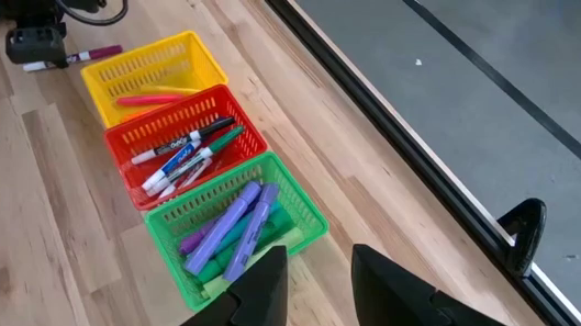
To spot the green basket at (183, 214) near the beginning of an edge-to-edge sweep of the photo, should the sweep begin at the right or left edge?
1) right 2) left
2)
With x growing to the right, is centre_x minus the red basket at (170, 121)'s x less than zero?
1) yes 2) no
2)
